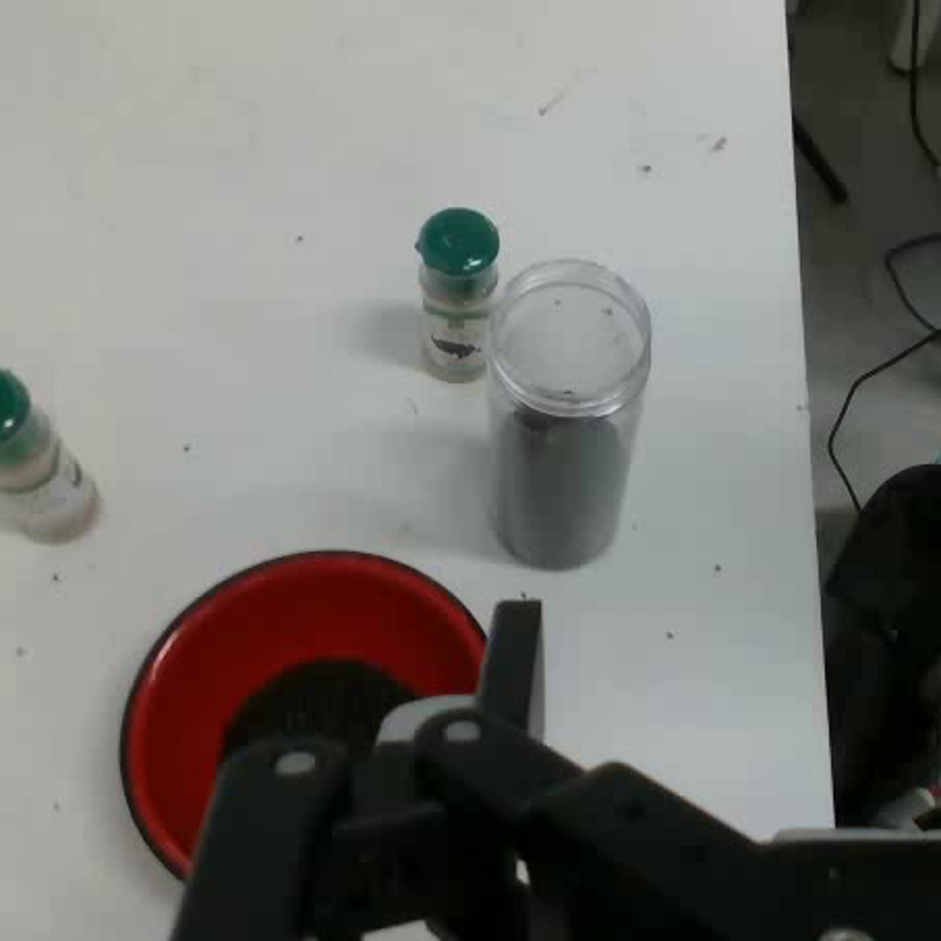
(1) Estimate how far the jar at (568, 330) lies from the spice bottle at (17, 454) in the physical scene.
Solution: 24.6 cm.
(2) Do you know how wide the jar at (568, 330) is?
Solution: 6.0 cm.
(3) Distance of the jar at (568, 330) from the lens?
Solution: 48.0 cm.
